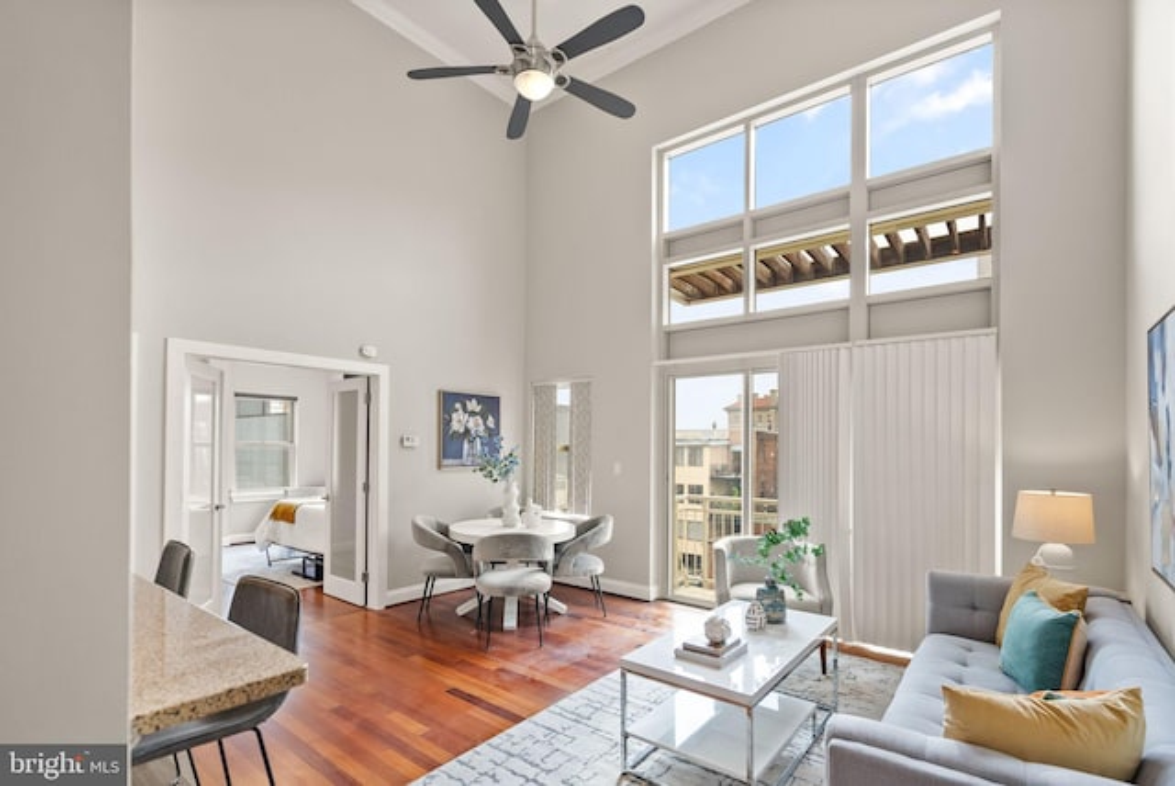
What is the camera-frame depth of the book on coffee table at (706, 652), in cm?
263.9
